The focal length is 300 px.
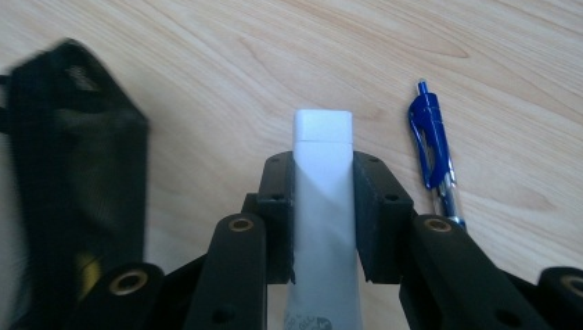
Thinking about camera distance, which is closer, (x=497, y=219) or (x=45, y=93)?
(x=45, y=93)

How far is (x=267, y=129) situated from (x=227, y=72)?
45 mm

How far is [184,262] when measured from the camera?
0.467 ft

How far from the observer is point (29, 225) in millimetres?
83

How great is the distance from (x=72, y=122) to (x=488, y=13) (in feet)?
0.75

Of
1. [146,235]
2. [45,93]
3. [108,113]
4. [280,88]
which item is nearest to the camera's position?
[45,93]

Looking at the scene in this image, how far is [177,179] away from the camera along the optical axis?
6.15 inches

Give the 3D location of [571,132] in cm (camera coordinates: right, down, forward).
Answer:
(14.7, -1.7, 15.7)

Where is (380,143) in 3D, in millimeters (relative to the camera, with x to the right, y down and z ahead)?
(47, -11, 159)

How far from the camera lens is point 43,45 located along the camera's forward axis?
0.619 ft

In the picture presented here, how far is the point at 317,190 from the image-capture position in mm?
98

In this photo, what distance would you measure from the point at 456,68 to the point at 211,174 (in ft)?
0.49

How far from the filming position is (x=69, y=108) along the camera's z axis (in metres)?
0.11

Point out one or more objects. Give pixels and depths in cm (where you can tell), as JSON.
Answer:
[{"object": "blue pen", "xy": [434, 155], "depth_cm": 14.7}, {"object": "black mesh pouch", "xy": [72, 171]}, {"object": "white tube", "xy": [321, 126], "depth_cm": 10.5}]

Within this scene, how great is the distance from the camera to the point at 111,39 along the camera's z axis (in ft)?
0.62

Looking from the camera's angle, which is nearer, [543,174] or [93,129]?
[93,129]

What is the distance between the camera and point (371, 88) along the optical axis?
0.17 meters

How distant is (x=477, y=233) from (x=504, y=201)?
2.2 cm
